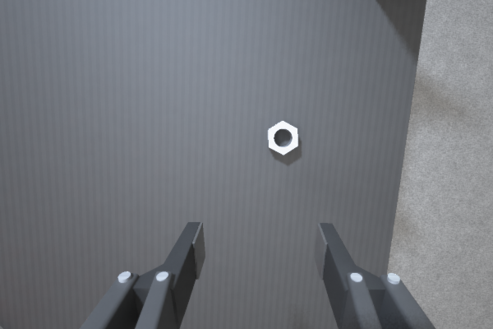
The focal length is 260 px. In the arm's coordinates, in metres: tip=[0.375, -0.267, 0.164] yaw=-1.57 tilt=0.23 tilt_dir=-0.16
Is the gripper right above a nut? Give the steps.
Nut: at (292, 137)
Going straight down, the gripper lands at: (255, 177)
Gap right in the image ≈ 0.048 m
Gap up in the image ≈ 0.056 m
Image right, in the arm's axes = (cos(yaw), sin(yaw)) = (cos(-1.57), sin(-1.57)) = (0.001, -1.000)
Image up, in the arm's axes = (-sin(yaw), cos(yaw)) = (1.000, 0.001)
Move = gap right × image right + gap up × image up = 0.048 × (0.001, -1.000) + 0.056 × (1.000, 0.001) = (0.056, -0.048) m
Goal = tip + move = (0.375, -0.267) + (0.056, -0.048) = (0.431, -0.315) m
Length of the move = √(0.056² + (-0.048)²) = 0.074 m
Lined up (within 0.02 m)? 0.074 ≥ 0.02, so no
